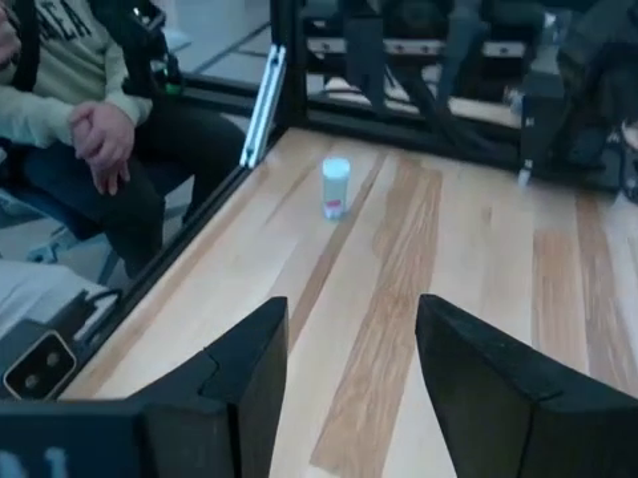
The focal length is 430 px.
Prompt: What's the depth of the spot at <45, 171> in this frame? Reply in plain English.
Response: The camera is separated from the spot at <45, 171> by 87.0 centimeters.

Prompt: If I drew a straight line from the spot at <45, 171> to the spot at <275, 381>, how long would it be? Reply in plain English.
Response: The spot at <45, 171> and the spot at <275, 381> sit about 96.9 centimeters from each other.

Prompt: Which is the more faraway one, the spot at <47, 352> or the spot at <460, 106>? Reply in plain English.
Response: Seen from the camera, of the spot at <47, 352> and the spot at <460, 106> the further one is the spot at <460, 106>.

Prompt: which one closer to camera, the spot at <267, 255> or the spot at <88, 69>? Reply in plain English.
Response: In the depth comparison of the spot at <267, 255> and the spot at <88, 69>, the closer one is the spot at <267, 255>.

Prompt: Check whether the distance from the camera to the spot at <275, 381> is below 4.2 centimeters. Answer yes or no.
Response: No

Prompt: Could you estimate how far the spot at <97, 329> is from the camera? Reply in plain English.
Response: From the viewpoint of this photo, the spot at <97, 329> is 34.8 centimeters away.

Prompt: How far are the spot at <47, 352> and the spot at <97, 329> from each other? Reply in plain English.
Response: The spot at <47, 352> and the spot at <97, 329> are 5.9 centimeters apart.

